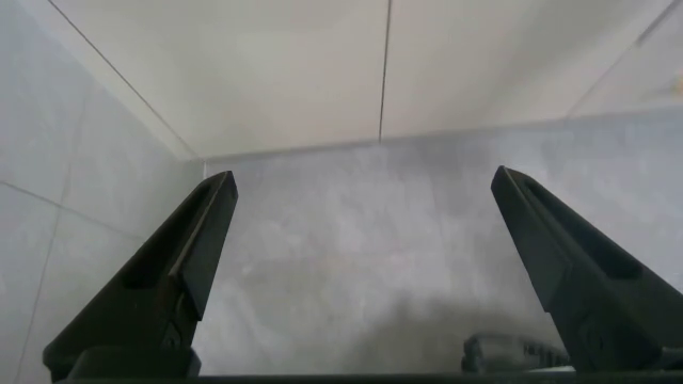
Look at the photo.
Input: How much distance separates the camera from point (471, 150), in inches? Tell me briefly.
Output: 33.6 inches, roughly.
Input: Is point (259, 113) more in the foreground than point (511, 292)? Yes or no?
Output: Yes
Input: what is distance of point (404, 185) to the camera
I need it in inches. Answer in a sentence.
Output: The depth is 32.4 inches.
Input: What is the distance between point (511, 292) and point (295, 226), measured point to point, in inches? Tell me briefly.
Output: approx 19.8 inches
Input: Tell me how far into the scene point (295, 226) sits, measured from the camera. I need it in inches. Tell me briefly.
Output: 31.5 inches from the camera.
